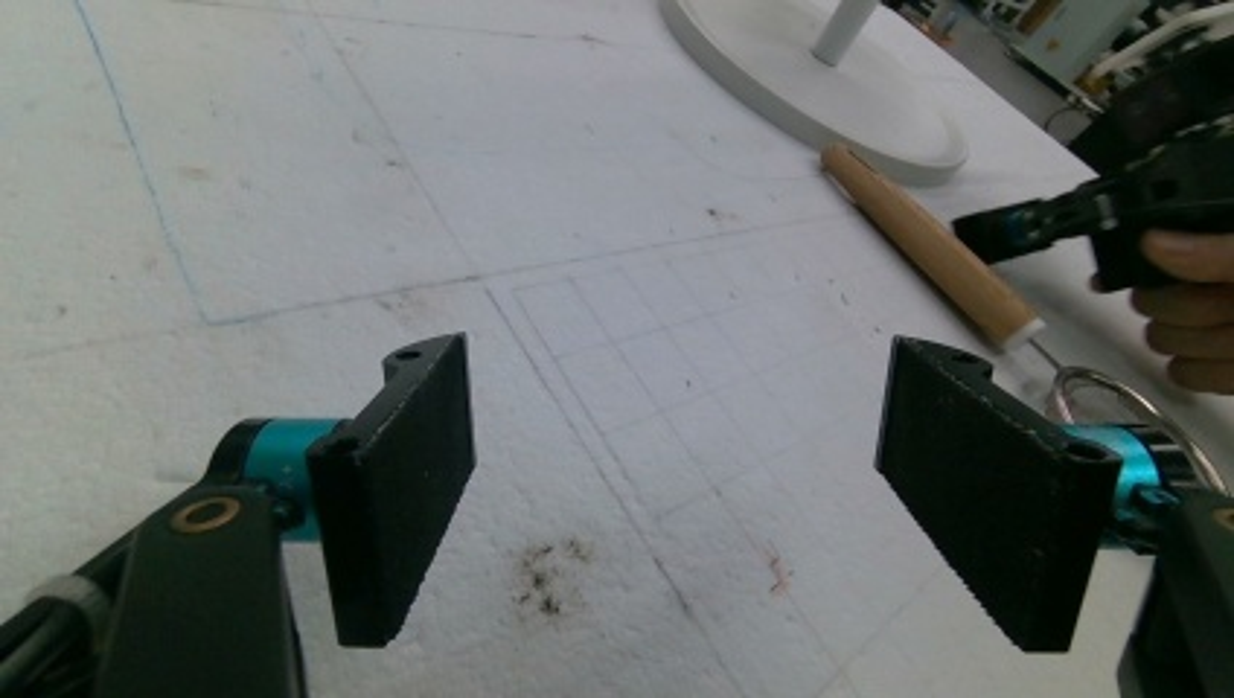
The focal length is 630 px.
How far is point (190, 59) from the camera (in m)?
0.179
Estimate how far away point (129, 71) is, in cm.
16.6
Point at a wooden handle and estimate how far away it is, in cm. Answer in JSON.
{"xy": [996, 309], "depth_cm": 25.2}
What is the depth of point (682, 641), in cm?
12.9
